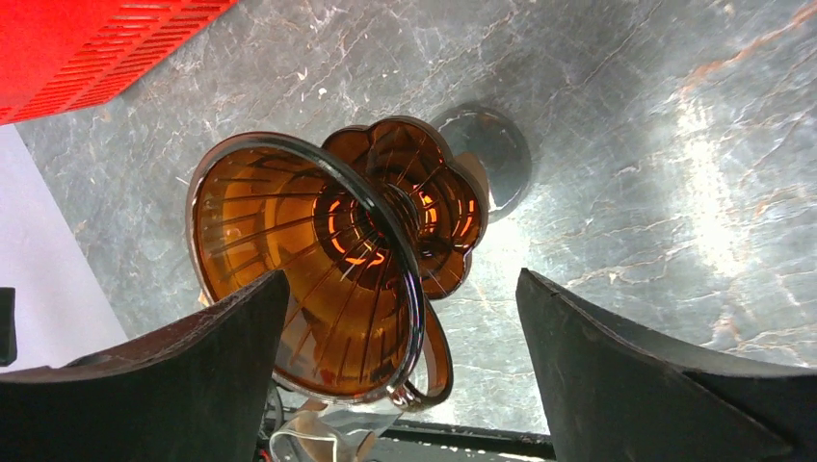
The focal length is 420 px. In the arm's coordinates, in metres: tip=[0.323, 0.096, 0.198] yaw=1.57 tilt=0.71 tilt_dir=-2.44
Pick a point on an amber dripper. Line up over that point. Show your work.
Amber dripper: at (353, 214)
Where the gripper would land: (459, 231)
Error right in the image: about -0.047 m
Error up in the image: about 0.006 m
Image right, in the arm's axes = (cos(yaw), sin(yaw)) = (cos(1.57), sin(1.57)) = (0.001, 1.000)
Image up, in the arm's axes = (-sin(yaw), cos(yaw)) = (-1.000, 0.001)
Move = error right * image right + error up * image up = -0.047 * (0.001, 1.000) + 0.006 * (-1.000, 0.001) = (-0.006, -0.047) m
Target = tip + move = (0.323, 0.096) + (-0.006, -0.047) = (0.317, 0.049) m
Distance to move = sqrt((-0.006)^2 + (-0.047)^2) = 0.047 m
Already lined up (within 0.02 m)? 0.047 >= 0.02, so no
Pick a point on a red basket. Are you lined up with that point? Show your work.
Red basket: at (80, 45)
Where the gripper would land: (459, 231)
Error right in the image: about -0.314 m
Error up in the image: about 0.091 m
Image right, in the arm's axes = (cos(yaw), sin(yaw)) = (cos(1.57), sin(1.57)) = (0.001, 1.000)
Image up, in the arm's axes = (-sin(yaw), cos(yaw)) = (-1.000, 0.001)
Move = error right * image right + error up * image up = -0.314 * (0.001, 1.000) + 0.091 * (-1.000, 0.001) = (-0.091, -0.314) m
Target = tip + move = (0.323, 0.096) + (-0.091, -0.314) = (0.232, -0.218) m
Distance to move = sqrt((-0.091)^2 + (-0.314)^2) = 0.327 m
Lined up (within 0.02 m)? 0.327 >= 0.02, so no
